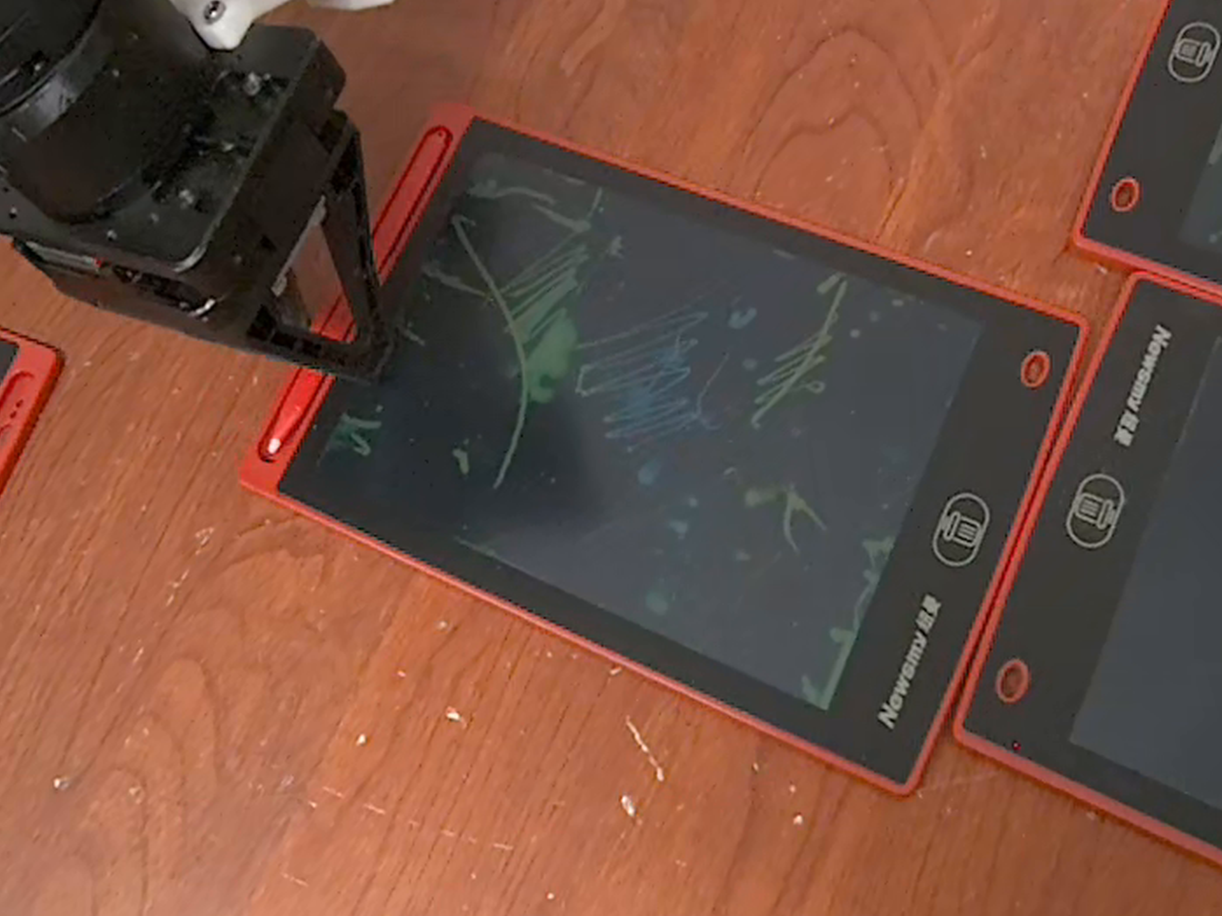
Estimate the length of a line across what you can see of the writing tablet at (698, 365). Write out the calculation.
Actual size ≈ 13.7 cm
Edge pixels: (572, 638), (768, 215)
Apparent size = √((768 − 572)² + (638 − 215)²) = 466 px
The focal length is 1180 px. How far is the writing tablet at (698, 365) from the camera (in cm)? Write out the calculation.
Distance from the camera = focal length × actual size / apparent size = 1180 × 13.7 / 466 = 34.7 cm
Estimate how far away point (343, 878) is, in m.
0.326
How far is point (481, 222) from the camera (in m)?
0.376
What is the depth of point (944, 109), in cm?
36.7
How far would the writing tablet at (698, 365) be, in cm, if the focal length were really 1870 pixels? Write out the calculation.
Distance from the camera = focal length × actual size / apparent size = 1870 × 13.7 / 466 = 55.0 cm
